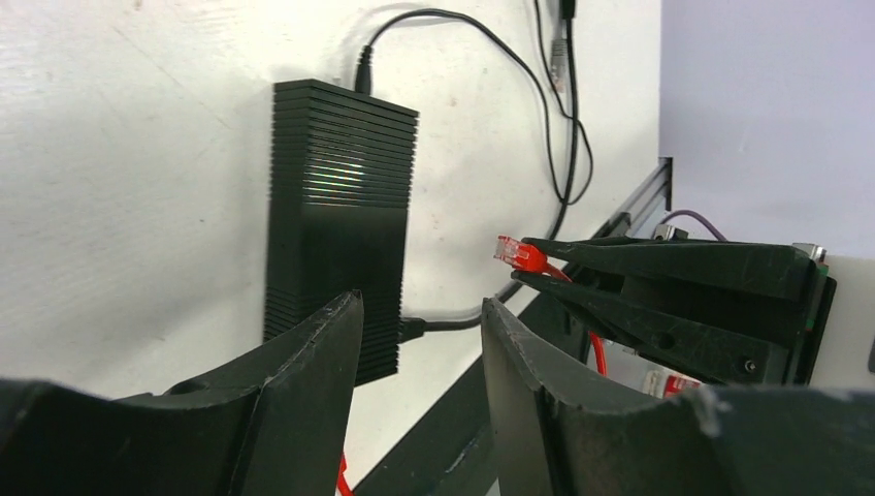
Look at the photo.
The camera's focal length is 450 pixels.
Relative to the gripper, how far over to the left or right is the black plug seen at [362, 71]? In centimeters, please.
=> The left-right offset of the black plug seen at [362, 71] with respect to the end effector is 3.1 centimeters left.
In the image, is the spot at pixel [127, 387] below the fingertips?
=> Yes.
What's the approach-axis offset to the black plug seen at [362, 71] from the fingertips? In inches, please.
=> For the fingertips to be even with the black plug seen at [362, 71], the arm must advance 4.7 inches.
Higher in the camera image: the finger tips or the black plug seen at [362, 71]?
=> In the camera image, the black plug seen at [362, 71] appears higher than the finger tips.
